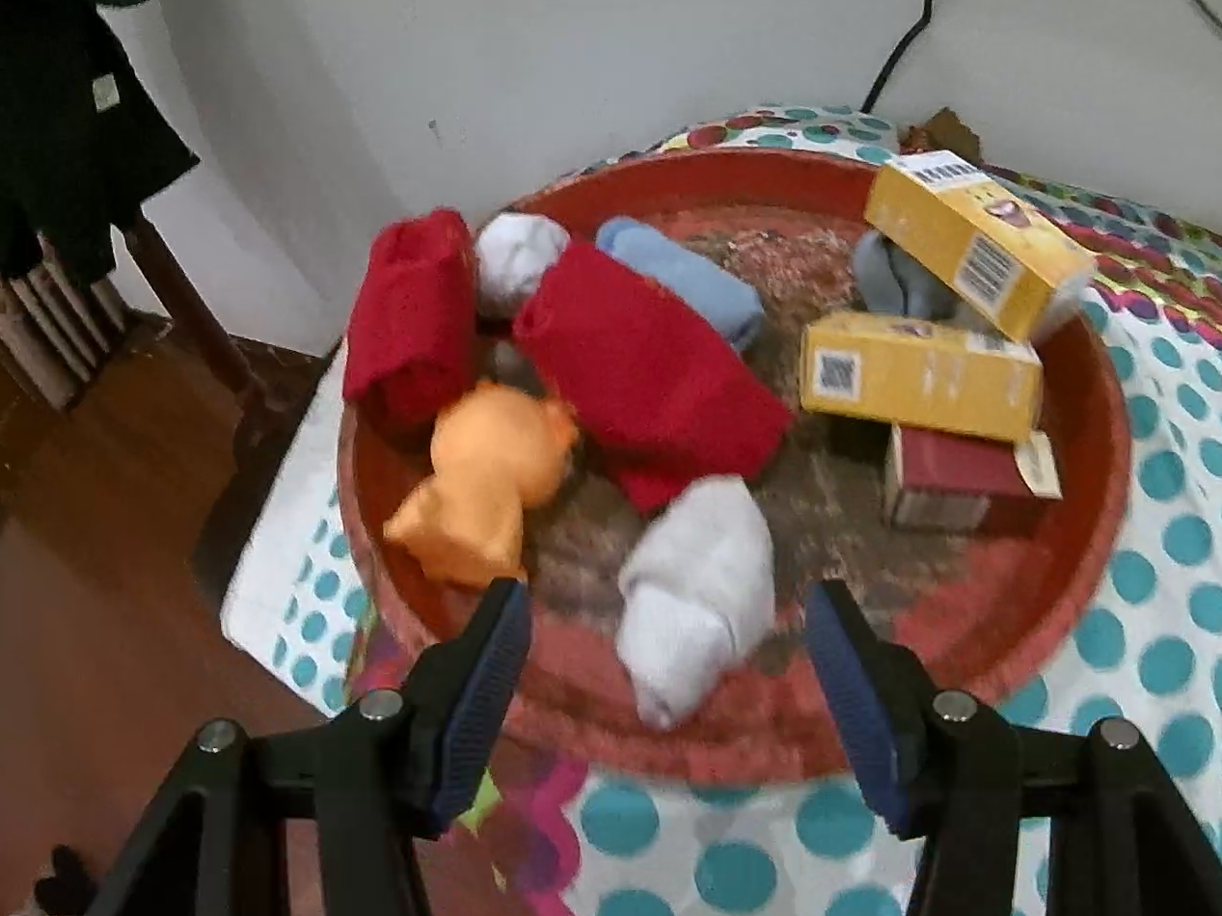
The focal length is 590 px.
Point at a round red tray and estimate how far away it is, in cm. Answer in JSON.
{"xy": [1099, 498], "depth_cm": 16.5}
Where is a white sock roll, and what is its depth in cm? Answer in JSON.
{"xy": [694, 604], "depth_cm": 16.4}
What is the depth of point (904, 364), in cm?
19.2
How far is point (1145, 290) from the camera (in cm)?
27.7
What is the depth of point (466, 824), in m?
0.155
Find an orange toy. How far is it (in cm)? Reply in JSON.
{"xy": [483, 478], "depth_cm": 19.1}
